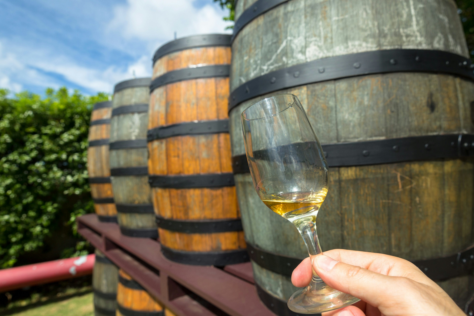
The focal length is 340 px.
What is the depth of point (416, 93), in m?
0.748
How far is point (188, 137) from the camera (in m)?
1.323
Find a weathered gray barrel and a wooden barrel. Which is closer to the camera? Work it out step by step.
Weathered gray barrel: pixel (131, 158), depth ≈ 191.2 cm
Wooden barrel: pixel (193, 153), depth ≈ 132.6 cm
Depths: 132.6 < 191.2
Closer to the camera: wooden barrel
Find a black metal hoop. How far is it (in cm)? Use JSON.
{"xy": [205, 257], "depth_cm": 134.7}
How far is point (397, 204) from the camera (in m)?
0.749
